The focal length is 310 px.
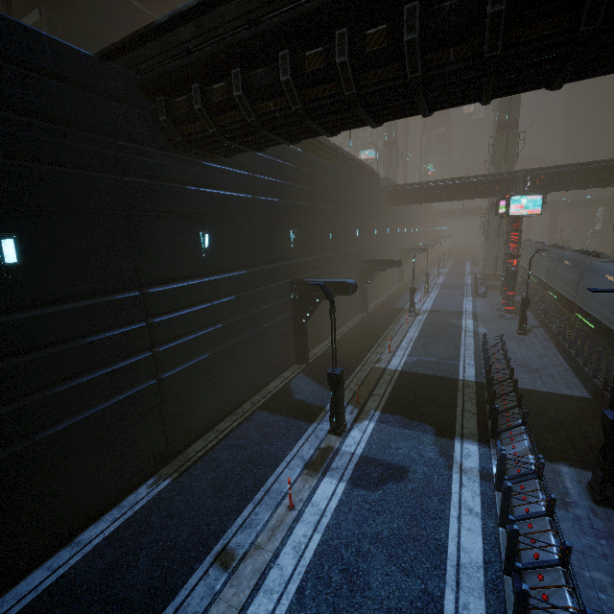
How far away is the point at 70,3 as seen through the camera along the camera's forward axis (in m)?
16.1

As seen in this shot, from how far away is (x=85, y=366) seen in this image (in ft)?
25.8

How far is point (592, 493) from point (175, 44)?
15933mm

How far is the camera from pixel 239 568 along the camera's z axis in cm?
694

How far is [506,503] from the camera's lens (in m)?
7.34

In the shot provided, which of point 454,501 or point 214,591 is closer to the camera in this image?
point 214,591

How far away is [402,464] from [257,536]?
4811 millimetres

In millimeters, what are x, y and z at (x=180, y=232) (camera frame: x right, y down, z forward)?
(-4302, -2535, 10469)

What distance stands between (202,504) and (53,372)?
17.3 ft

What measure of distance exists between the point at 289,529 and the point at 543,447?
8.69 metres

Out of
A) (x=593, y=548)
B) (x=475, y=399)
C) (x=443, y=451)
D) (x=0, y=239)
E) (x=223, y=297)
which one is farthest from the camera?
(x=475, y=399)

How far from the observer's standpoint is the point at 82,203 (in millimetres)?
7625

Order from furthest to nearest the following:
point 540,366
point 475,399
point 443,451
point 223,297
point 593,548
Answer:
point 540,366 > point 475,399 > point 223,297 > point 443,451 > point 593,548

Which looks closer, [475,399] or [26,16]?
[475,399]

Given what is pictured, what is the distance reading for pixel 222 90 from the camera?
7723 millimetres

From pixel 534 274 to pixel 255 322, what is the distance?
3239 centimetres

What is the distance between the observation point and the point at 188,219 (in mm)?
10727

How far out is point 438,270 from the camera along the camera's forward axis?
50.5 m

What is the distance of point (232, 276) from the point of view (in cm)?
1262

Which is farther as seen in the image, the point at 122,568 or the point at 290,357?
the point at 290,357

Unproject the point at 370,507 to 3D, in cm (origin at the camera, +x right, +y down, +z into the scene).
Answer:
(173, 544, 830)

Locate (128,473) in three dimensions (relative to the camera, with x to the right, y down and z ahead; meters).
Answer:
(-5.40, 5.02, 9.27)

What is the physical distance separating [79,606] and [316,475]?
19.7ft
